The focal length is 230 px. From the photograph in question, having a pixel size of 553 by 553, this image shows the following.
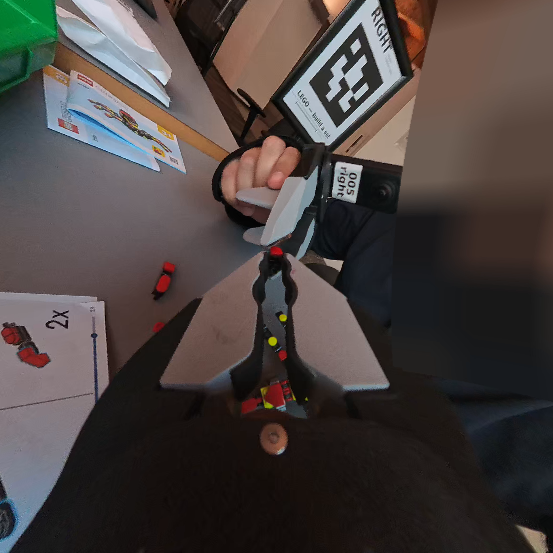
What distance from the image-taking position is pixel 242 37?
3.967 m

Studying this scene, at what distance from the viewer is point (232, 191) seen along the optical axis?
244 mm

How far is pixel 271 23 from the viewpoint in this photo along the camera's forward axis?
12.492 feet

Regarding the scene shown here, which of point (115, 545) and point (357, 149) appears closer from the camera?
point (115, 545)

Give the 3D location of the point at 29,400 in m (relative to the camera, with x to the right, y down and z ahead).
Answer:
(-0.115, 0.057, 0.108)

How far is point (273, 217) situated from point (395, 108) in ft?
14.645

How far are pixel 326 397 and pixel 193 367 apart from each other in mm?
40

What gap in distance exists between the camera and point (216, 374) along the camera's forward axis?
0.218ft

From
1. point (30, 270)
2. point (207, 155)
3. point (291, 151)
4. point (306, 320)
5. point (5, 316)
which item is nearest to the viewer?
point (306, 320)

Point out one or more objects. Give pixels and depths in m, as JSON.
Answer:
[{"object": "matte grey tabletop", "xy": [90, 215], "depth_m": 0.194}, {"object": "short red-and-black brick limb", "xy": [163, 279], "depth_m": 0.192}, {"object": "small black-and-red brick assembly", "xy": [276, 253], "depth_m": 0.140}, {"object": "black-and-white square marker", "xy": [347, 77], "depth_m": 0.593}]

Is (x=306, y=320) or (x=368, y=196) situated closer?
(x=306, y=320)

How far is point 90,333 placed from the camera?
0.472ft

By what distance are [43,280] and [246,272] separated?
0.136 meters

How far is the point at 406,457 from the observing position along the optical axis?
0.047 metres

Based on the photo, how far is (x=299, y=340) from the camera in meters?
0.077

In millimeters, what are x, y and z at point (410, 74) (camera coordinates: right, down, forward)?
(358, -538, 618)

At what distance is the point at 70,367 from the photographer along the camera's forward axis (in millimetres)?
125

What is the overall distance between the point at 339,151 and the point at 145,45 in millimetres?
4996
